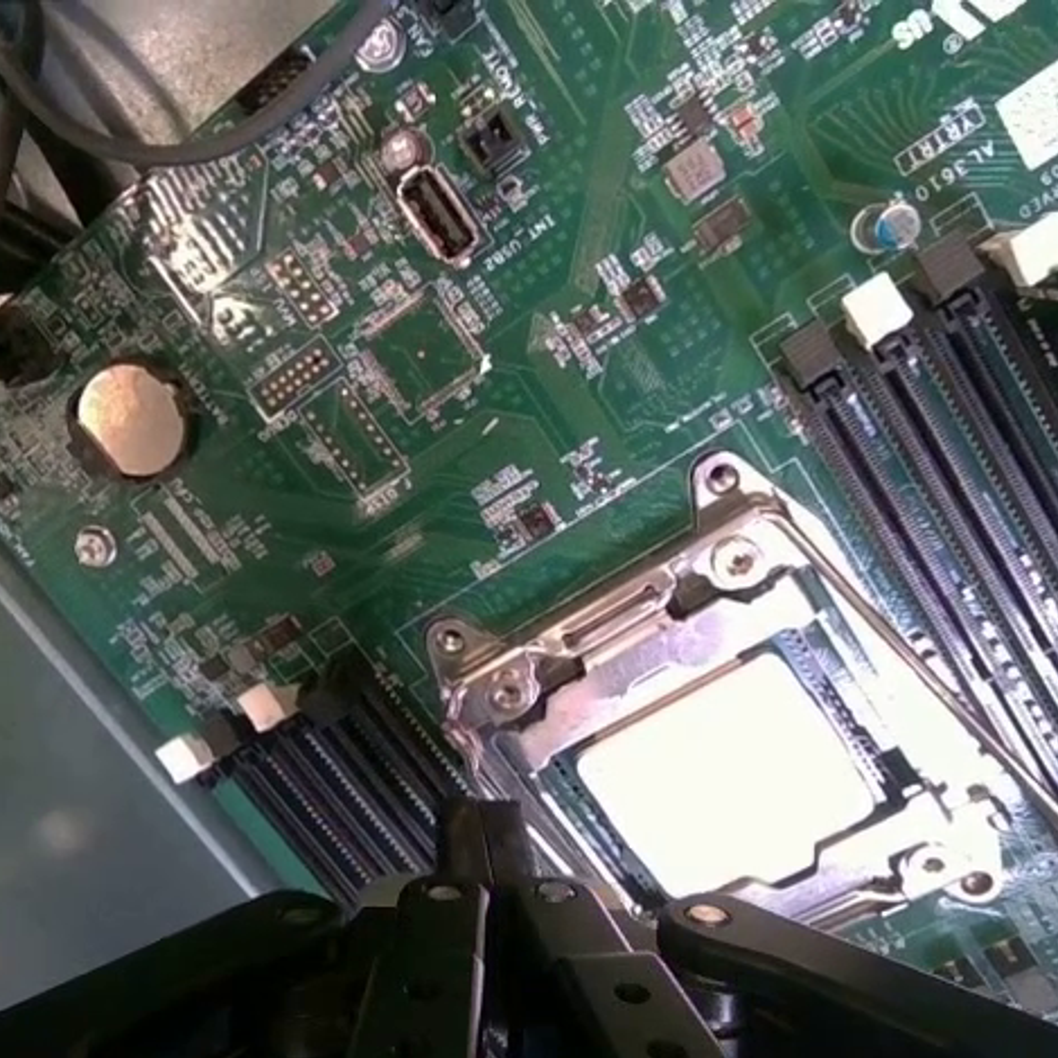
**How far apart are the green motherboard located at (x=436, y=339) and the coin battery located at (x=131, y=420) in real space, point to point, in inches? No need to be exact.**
They're about 2 inches apart.

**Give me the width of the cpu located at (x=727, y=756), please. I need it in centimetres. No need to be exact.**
It's about 4 centimetres across.

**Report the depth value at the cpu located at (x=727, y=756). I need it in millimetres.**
159 millimetres.

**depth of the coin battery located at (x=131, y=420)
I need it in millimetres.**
157 millimetres, roughly.

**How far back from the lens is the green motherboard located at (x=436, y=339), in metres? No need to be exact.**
The camera is 0.15 metres from the green motherboard located at (x=436, y=339).

